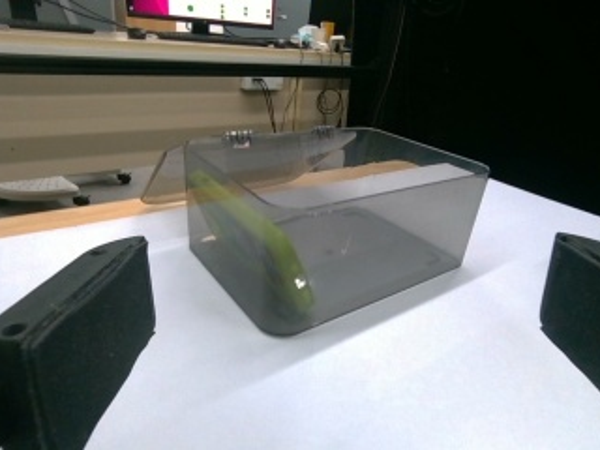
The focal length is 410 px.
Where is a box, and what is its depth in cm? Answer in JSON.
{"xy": [332, 210], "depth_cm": 25.6}
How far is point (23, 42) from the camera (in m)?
1.118
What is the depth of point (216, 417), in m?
0.221
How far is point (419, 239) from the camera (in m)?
0.326
